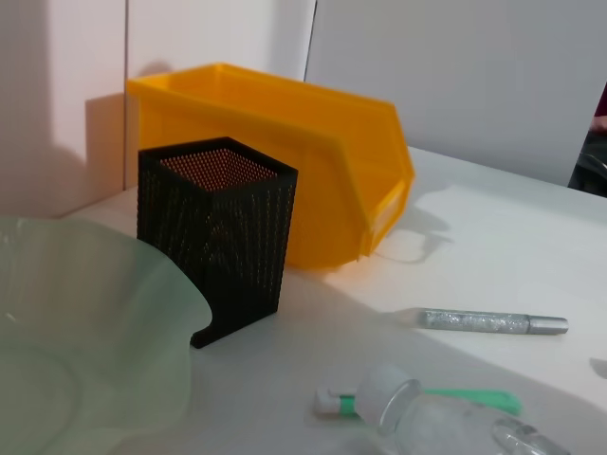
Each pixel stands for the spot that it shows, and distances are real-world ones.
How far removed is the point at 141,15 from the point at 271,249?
10.37 inches

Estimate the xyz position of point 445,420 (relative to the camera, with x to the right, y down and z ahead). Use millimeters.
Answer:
(70, 91, 277)

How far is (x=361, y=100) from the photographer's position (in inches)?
20.16

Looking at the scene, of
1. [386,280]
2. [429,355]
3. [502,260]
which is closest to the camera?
[429,355]

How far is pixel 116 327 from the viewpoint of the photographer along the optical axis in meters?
0.333

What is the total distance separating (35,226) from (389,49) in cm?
58.4

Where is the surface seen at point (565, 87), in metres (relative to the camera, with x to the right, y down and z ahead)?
(0.341, -0.182, 0.742)

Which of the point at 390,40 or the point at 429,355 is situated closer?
the point at 429,355

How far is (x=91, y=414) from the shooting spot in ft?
0.979

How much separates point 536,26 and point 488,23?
57mm

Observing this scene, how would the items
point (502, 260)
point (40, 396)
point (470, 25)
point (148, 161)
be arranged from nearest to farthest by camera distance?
point (40, 396) < point (148, 161) < point (502, 260) < point (470, 25)

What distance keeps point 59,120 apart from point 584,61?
61.6 centimetres

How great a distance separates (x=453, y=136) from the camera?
81.6 centimetres

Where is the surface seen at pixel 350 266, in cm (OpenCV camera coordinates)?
(4.5, 3.1, 48.6)

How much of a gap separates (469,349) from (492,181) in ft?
1.267

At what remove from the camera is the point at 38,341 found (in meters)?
0.342

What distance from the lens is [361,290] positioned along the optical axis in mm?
454

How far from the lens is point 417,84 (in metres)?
0.807

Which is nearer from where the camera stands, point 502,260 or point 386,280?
point 386,280

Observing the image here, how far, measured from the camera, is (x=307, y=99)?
534 mm

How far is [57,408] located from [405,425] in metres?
0.177

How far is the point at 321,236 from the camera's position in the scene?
438 millimetres

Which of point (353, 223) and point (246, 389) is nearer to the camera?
point (246, 389)
